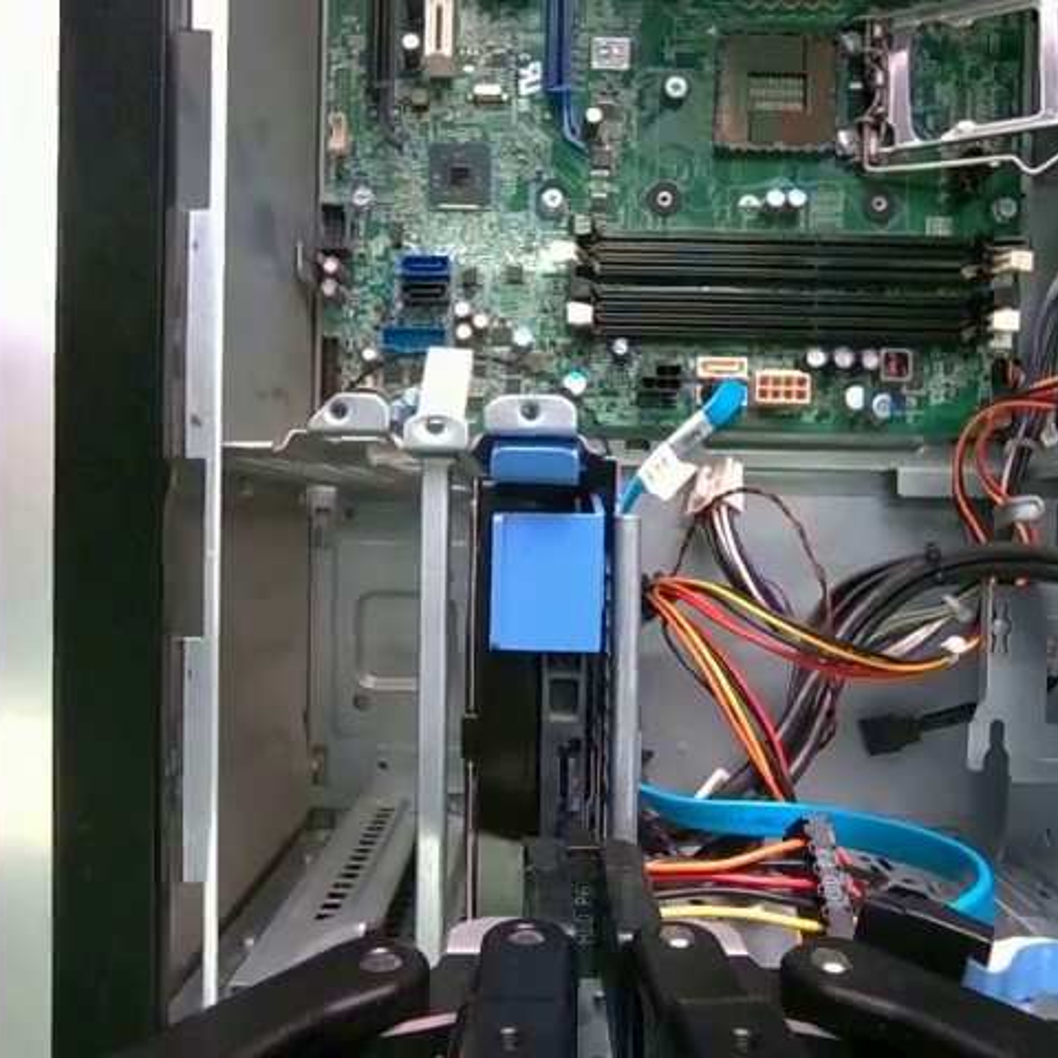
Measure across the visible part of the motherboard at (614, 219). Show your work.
True span: about 24.2 cm
Opposite edges: (322, 219), (1019, 219)
Apparent span = 1019 - 322 = 697 px
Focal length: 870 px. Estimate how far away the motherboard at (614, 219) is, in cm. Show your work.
Depth = focal length * true span / apparent span = 870 * 24.2 / 697 = 30.2 cm
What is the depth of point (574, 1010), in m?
0.094
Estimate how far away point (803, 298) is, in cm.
29.6
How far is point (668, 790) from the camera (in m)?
0.320
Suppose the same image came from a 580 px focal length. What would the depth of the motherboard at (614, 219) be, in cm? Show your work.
Depth = focal length * true span / apparent span = 580 * 24.2 / 697 = 20.1 cm
